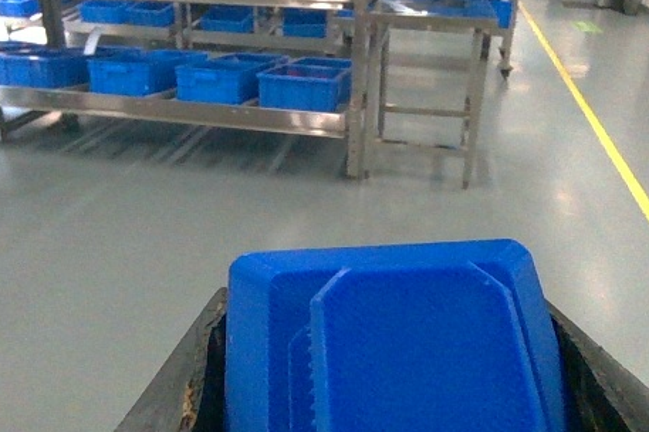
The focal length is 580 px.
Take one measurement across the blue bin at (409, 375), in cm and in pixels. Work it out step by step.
Physical size ≈ 4.5 cm
Endpoints: (226, 375), (561, 375)
Size in pixels = 561 - 226 = 335 px
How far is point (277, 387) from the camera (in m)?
0.068
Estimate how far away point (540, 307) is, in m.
0.081
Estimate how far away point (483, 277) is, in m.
0.076
